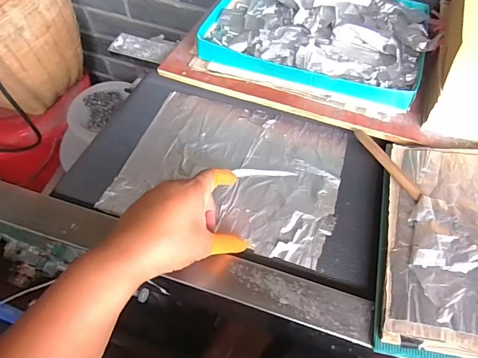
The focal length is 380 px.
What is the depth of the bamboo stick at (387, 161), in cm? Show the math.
Opposite edges: (355, 129), (420, 199)
Physical span: about 10.8 cm
Span in pixels = sqrt((420 - 355)^2 + (199 - 129)^2) = 96 px
Depth = focal length * physical span / span in pixels = 380 * 10.8 / 96 = 42.8 cm
